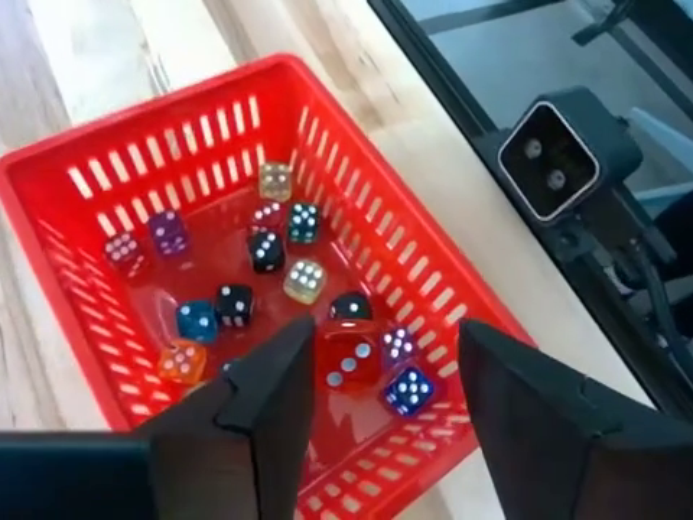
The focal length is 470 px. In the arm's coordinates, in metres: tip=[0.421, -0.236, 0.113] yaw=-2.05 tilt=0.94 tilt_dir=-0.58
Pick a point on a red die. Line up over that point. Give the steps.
Red die: at (348, 354)
Where the gripper would land: (344, 431)
Error right in the picture ≈ 0.000 m
Error up in the picture ≈ 0.027 m
Picture right, in the arm's axes = (cos(yaw), sin(yaw)) = (cos(-2.05), sin(-2.05)) = (-0.461, -0.887)
Picture up, in the arm's axes = (-sin(yaw), cos(yaw)) = (0.887, -0.461)
Move = error right × picture right + error up × picture up = 0.000 × (-0.461, -0.887) + 0.027 × (0.887, -0.461) = (0.024, -0.012) m
Target = tip + move = (0.421, -0.236) + (0.024, -0.012) = (0.445, -0.248) m
Length of the move = √(0.024² + (-0.012)²) = 0.027 m
Lined up already (within 0.02 m)? 0.027 ≥ 0.02, so no
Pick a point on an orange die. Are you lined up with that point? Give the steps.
Orange die: at (181, 366)
Where the gripper would land: (344, 431)
Error right in the picture ≈ -0.061 m
Error up in the picture ≈ 0.017 m
Picture right, in the arm's axes = (cos(yaw), sin(yaw)) = (cos(-2.05), sin(-2.05)) = (-0.461, -0.887)
Picture up, in the arm's axes = (-sin(yaw), cos(yaw)) = (0.887, -0.461)
Move = error right × picture right + error up × picture up = -0.061 × (-0.461, -0.887) + 0.017 × (0.887, -0.461) = (0.043, 0.046) m
Target = tip + move = (0.421, -0.236) + (0.043, 0.046) = (0.464, -0.190) m
Length of the move = √(0.043² + 0.046²) = 0.063 m
Lined up (within 0.02 m)? 0.063 ≥ 0.02, so no
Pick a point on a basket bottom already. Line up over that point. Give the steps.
Basket bottom already: at (185, 279)
Where the gripper would land: (344, 431)
Error right in the picture ≈ -0.068 m
Error up in the picture ≈ 0.057 m
Picture right, in the arm's axes = (cos(yaw), sin(yaw)) = (cos(-2.05), sin(-2.05)) = (-0.461, -0.887)
Picture up, in the arm's axes = (-sin(yaw), cos(yaw)) = (0.887, -0.461)
Move = error right × picture right + error up × picture up = -0.068 × (-0.461, -0.887) + 0.057 × (0.887, -0.461) = (0.082, 0.034) m
Target = tip + move = (0.421, -0.236) + (0.082, 0.034) = (0.503, -0.202) m
Length of the move = √(0.082² + 0.034²) = 0.089 m
Lined up already (within 0.02 m)? 0.089 ≥ 0.02, so no
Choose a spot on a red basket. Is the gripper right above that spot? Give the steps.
Red basket: at (172, 153)
Where the gripper would land: (344, 431)
Error right in the picture ≈ -0.074 m
Error up in the picture ≈ 0.091 m
Picture right, in the arm's axes = (cos(yaw), sin(yaw)) = (cos(-2.05), sin(-2.05)) = (-0.461, -0.887)
Picture up, in the arm's axes = (-sin(yaw), cos(yaw)) = (0.887, -0.461)
Move = error right × picture right + error up × picture up = -0.074 × (-0.461, -0.887) + 0.091 × (0.887, -0.461) = (0.115, 0.024) m
Target = tip + move = (0.421, -0.236) + (0.115, 0.024) = (0.536, -0.212) m
Length of the move = √(0.115² + 0.024²) = 0.117 m
Lined up (within 0.02 m)? 0.117 ≥ 0.02, so no
